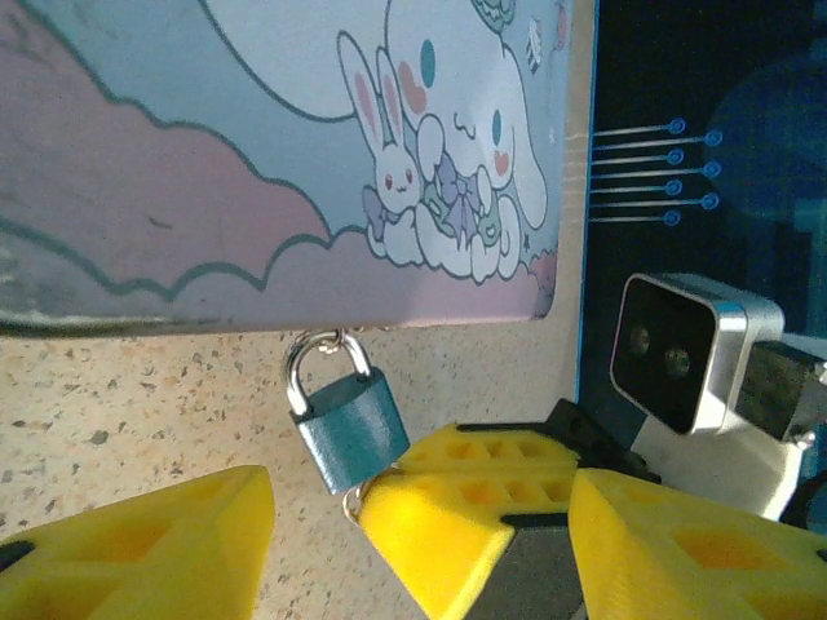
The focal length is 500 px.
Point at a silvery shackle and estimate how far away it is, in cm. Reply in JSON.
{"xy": [314, 370], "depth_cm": 18.0}
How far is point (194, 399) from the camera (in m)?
0.14
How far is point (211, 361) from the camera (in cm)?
14.1
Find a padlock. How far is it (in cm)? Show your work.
Pixel: (349, 426)
Endpoints: (296, 427), (386, 382)
Span in the image = sqrt((386 - 296)^2 + (427 - 382)^2) = 101 px
Physical span: about 2.4 cm
Distance from the camera = focal length * physical span / span in the image = 500 * 2.4 / 101 = 11.9 cm
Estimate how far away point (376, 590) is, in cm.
22.5
